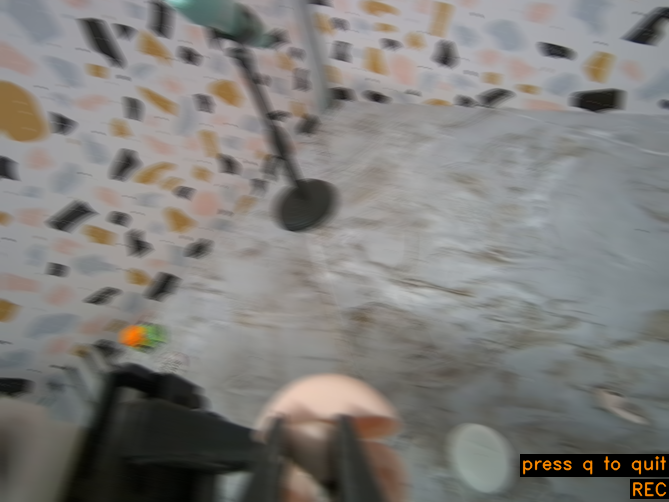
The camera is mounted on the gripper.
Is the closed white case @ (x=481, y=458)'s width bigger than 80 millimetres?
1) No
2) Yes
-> 1) No
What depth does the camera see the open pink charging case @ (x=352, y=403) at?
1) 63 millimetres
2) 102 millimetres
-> 2) 102 millimetres
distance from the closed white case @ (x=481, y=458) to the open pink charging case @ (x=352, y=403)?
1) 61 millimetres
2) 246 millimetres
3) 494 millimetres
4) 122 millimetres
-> 2) 246 millimetres
